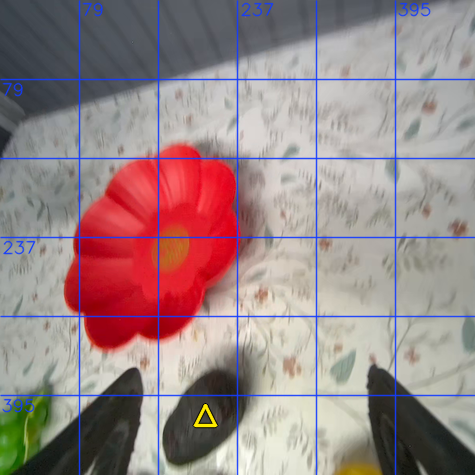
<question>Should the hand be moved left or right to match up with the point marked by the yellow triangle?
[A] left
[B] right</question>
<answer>A</answer>
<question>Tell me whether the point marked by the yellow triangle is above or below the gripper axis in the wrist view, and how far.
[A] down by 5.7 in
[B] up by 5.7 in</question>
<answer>A</answer>
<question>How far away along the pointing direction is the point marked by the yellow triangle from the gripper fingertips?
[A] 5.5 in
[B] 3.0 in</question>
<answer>B</answer>
